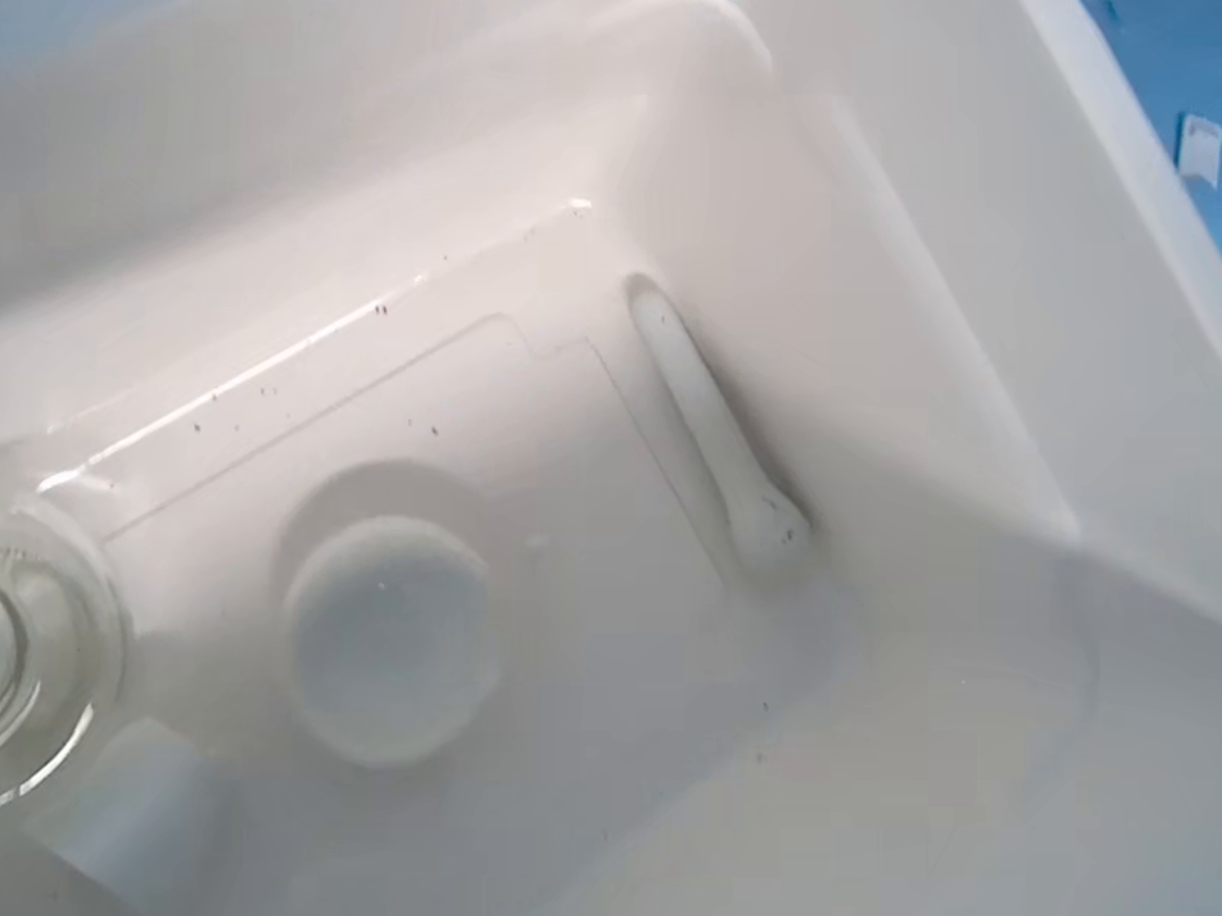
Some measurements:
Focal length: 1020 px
What's the minimum gripper opening that fits around the small white bowl located at <390, 636>? Reply in plain English.
The true width of the small white bowl located at <390, 636> is 6.1 centimeters.
Estimate, in the real 3D scene, the distance from the white pestle located at <704, 430> to the white cup located at <146, 828>. Reply in plain English.
The estimated distance from the white cup located at <146, 828> to the white pestle located at <704, 430> is 19.6 centimeters.
What's nearer the camera in this picture, the small white bowl located at <390, 636> or the white cup located at <146, 828>? Reply in plain English.
Of the small white bowl located at <390, 636> and the white cup located at <146, 828>, the camera is closer to the white cup.
what depth is the white pestle located at <704, 430> at
Reply in plain English.
From the lens, the white pestle located at <704, 430> is about 34.1 centimeters away.
